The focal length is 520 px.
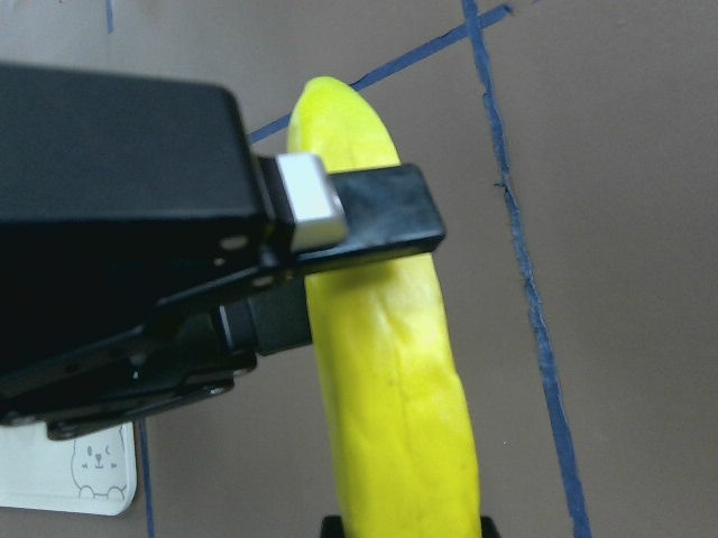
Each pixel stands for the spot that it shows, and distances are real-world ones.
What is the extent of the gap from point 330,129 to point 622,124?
218mm

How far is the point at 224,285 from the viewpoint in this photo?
9.5 centimetres

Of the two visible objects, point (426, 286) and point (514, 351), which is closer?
point (426, 286)

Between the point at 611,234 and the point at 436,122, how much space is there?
0.445ft

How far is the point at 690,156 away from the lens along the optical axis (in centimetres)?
27.1

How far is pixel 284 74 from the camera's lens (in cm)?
43.5

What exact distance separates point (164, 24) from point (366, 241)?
21.02 inches

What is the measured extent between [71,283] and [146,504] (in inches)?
19.81

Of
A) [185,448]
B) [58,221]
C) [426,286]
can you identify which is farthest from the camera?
[185,448]

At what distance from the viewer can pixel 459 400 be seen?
12.5cm

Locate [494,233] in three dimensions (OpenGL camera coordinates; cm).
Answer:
(8.4, 2.1, -32.7)

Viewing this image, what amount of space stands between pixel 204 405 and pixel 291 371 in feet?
0.351

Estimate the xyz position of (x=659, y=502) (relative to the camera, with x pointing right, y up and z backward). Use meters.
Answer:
(0.155, -0.123, -0.269)

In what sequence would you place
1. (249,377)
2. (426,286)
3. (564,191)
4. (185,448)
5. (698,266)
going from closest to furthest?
(426,286), (698,266), (564,191), (249,377), (185,448)

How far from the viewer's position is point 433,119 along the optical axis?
0.355m

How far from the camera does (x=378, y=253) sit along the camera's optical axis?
0.108 meters

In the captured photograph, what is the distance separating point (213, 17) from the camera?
490mm

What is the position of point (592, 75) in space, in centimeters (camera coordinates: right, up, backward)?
(13.4, 11.1, -30.0)

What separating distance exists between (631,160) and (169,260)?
0.904 feet

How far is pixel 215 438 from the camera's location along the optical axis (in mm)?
454

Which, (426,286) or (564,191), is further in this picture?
(564,191)

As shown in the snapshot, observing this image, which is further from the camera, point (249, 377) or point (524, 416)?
point (249, 377)

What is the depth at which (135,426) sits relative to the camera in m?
0.518
